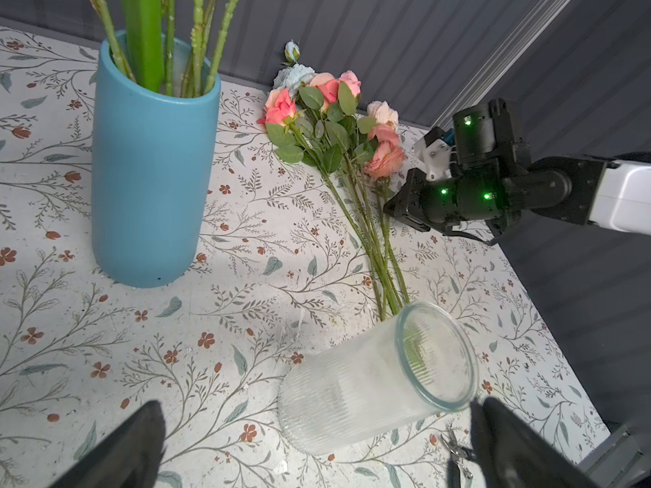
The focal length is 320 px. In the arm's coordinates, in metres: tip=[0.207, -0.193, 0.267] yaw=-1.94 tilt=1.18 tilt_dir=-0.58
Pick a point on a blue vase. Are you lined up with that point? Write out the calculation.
Blue vase: pixel (155, 132)
Where the gripper would land if it went straight down: (189, 475)
Gap right in the picture ≈ -0.085 m
Gap up in the picture ≈ 0.156 m
Picture right, in the arm's axes = (cos(yaw), sin(yaw)) = (cos(-1.94), sin(-1.94)) = (-0.361, -0.933)
Picture up, in the arm's axes = (-sin(yaw), cos(yaw)) = (0.933, -0.361)
Move = gap right × picture right + gap up × picture up = -0.085 × (-0.361, -0.933) + 0.156 × (0.933, -0.361) = (0.176, 0.023) m
Goal = tip + move = (0.207, -0.193) + (0.176, 0.023) = (0.383, -0.170) m
Length of the move = √(0.176² + 0.023²) = 0.177 m
Lined up (within 0.02 m)? 0.177 ≥ 0.02, so no
